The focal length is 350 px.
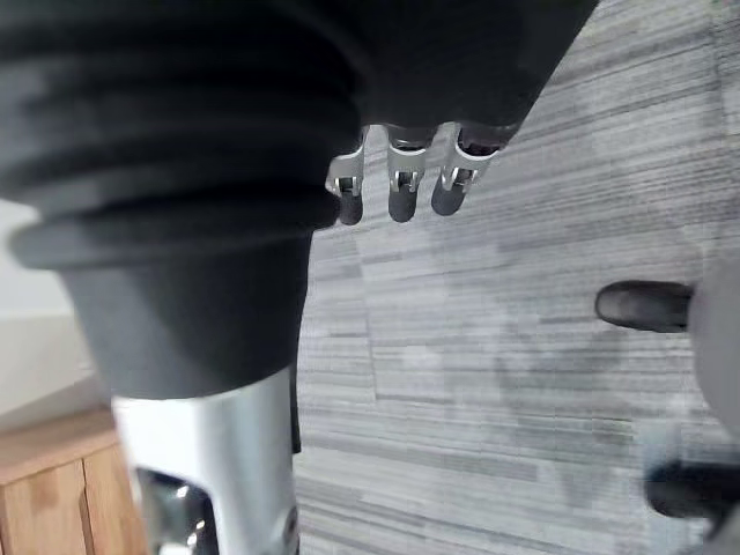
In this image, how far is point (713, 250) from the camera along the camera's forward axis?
43.9cm

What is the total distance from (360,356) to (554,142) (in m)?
0.50

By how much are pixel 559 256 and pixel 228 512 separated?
1.880ft

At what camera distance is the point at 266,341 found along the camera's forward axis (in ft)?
0.21

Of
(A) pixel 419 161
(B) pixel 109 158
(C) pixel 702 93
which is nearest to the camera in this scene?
(B) pixel 109 158

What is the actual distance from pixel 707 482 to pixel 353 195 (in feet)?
2.00

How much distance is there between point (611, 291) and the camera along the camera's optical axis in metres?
0.49

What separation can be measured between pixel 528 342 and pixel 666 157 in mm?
308

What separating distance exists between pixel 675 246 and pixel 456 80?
54.9 cm

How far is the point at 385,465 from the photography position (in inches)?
27.72

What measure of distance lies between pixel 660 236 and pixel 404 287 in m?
0.38

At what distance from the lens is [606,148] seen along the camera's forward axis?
49.1 cm

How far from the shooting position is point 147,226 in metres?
0.05

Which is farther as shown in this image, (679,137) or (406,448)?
(406,448)

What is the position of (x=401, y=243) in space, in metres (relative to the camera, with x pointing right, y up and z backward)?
(0.076, 0.091, -0.660)

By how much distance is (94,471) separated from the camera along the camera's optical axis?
2.770ft

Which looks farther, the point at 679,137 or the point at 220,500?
the point at 679,137

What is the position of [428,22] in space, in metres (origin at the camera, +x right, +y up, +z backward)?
(0.012, 0.047, -0.061)

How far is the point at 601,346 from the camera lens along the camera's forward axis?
50.6cm

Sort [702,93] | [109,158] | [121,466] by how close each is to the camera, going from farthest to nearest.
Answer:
[121,466], [702,93], [109,158]

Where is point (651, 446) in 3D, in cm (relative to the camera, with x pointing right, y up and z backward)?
(40.1, -21.5, -48.1)

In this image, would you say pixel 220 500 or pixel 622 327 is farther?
pixel 622 327

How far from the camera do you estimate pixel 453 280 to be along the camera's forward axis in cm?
61.2
